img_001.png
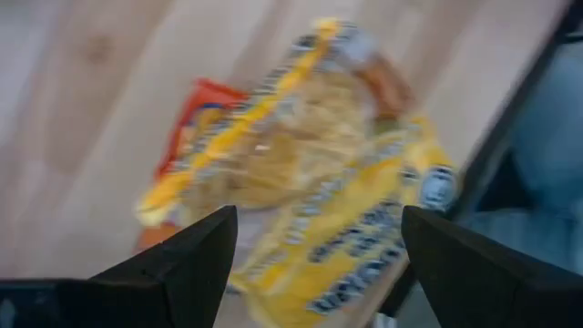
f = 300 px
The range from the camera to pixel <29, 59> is 14.7cm.
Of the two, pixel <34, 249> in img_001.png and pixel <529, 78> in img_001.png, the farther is pixel <529, 78> in img_001.png.
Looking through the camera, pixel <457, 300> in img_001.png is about 7.6cm away.
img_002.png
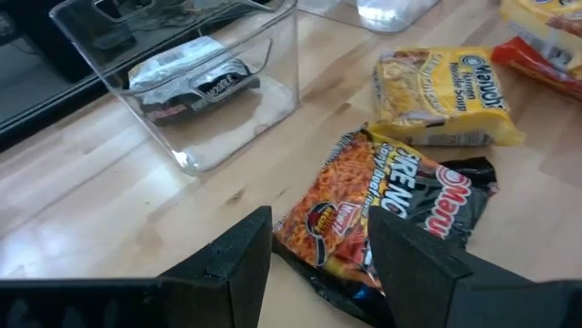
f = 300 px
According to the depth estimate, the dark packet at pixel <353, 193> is 20.4cm from the camera.
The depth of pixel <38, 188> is 30.2cm.
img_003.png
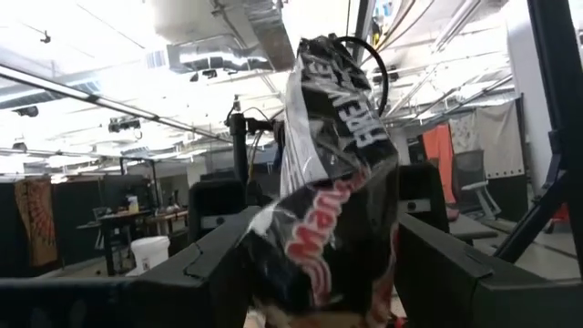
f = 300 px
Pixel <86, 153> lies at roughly 470.6cm from the camera.
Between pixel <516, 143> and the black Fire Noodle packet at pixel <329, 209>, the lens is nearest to the black Fire Noodle packet at pixel <329, 209>.
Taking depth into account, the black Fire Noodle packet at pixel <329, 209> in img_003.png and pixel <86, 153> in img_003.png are 572.7cm apart.
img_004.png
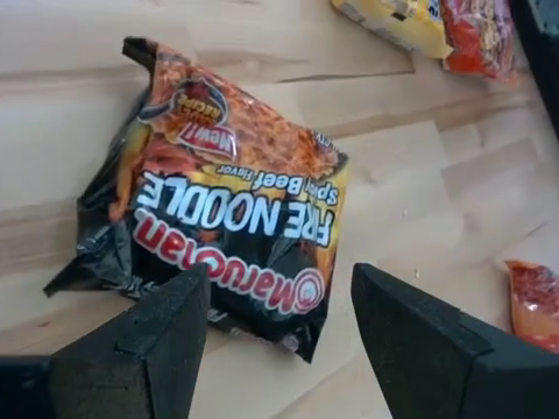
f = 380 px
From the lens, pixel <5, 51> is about 15.0cm away.
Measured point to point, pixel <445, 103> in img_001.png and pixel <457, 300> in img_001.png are 17.2cm apart.
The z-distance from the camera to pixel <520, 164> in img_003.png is 352.5cm.
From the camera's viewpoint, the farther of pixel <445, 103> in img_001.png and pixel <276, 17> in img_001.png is pixel <445, 103> in img_001.png.
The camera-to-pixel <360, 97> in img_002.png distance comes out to 31.5cm.
